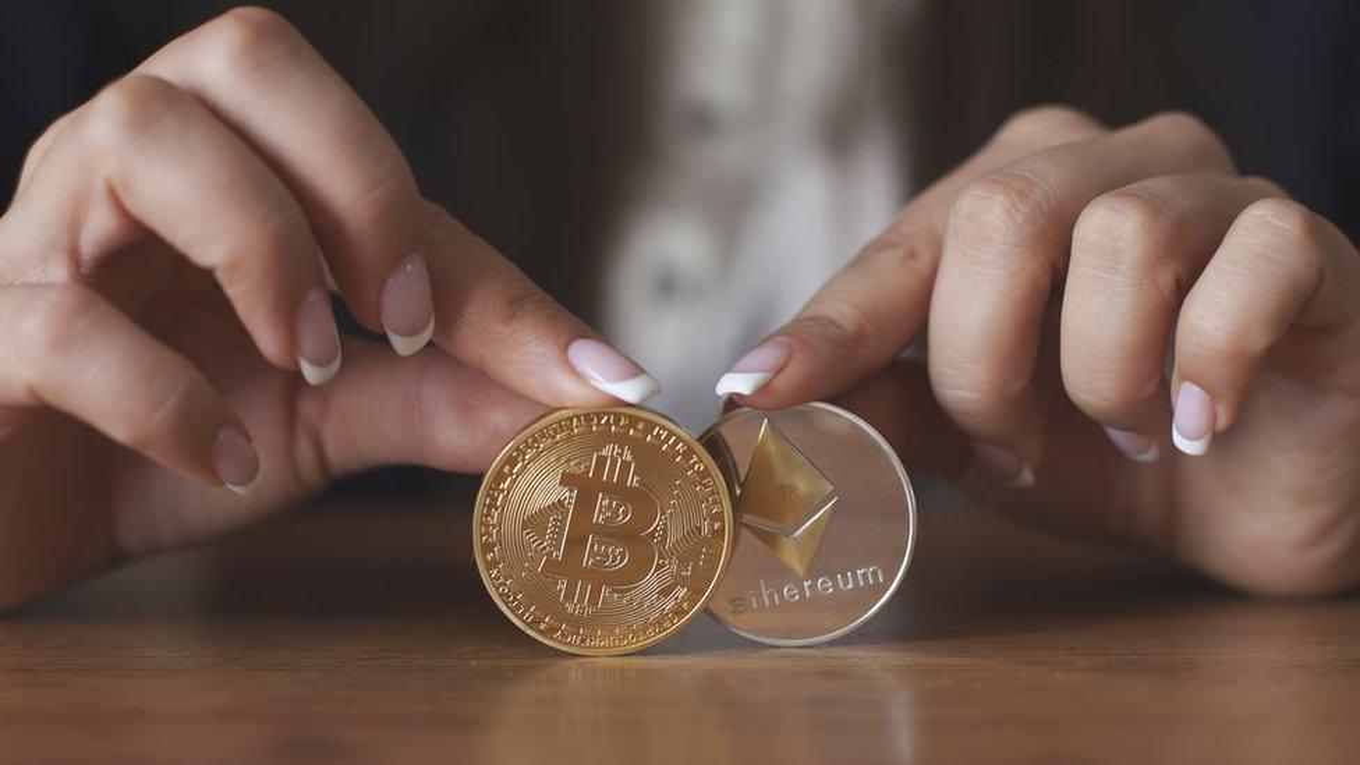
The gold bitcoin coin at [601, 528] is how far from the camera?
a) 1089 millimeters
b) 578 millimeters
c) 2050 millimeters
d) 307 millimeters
d) 307 millimeters
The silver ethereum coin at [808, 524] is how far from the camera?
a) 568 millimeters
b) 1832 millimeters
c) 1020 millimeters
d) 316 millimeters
d) 316 millimeters
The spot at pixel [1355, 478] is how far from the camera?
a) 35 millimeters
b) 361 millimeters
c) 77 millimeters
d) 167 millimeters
b) 361 millimeters
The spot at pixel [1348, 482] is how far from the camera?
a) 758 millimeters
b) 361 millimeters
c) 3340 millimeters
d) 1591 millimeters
b) 361 millimeters
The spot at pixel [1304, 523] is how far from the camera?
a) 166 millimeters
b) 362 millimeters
b) 362 millimeters
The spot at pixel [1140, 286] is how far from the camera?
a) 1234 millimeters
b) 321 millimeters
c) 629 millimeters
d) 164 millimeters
b) 321 millimeters
